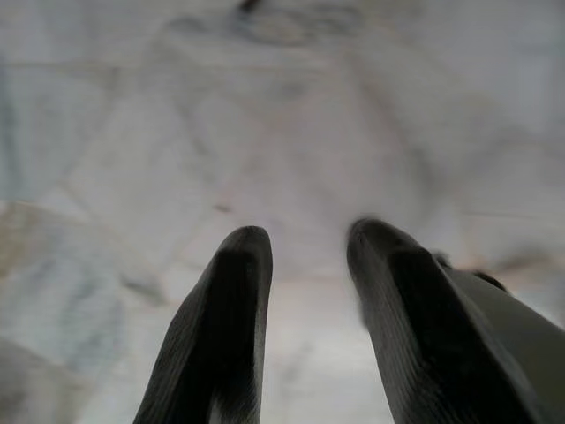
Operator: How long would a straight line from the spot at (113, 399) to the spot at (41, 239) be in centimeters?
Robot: 38.9 cm
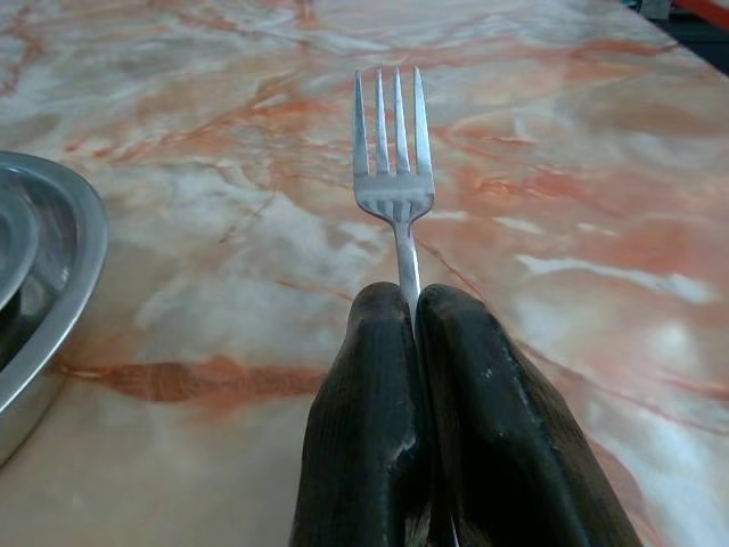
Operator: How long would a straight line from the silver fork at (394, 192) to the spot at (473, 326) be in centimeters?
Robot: 6.7 cm
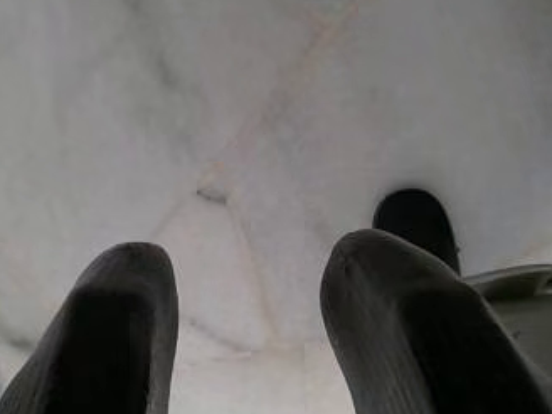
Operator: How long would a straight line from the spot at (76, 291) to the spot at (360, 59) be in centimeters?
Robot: 58.8 cm
